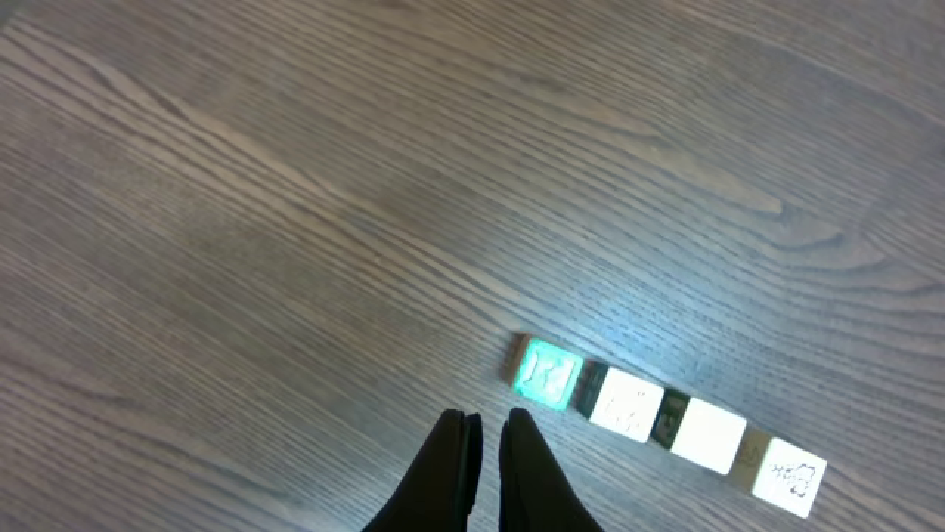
> Of the two ends of the x-interval covering the wooden cube near [775, 470] and the green-faced cube near [550, 370], which, left or right, is set by the wooden cube near [775, 470]?
a) right
b) left
a)
> Viewing this image upside down (turned, not mirrored), which side of the green-faced cube near [550, 370] is the wooden cube near [775, 470] on, left or right?
a) right
b) left
b)
> Measuring distance in pixels from the image's bottom edge, which of the wooden cube near [775, 470] or the green-faced cube near [550, 370] is farther?
a) the green-faced cube
b) the wooden cube
a)
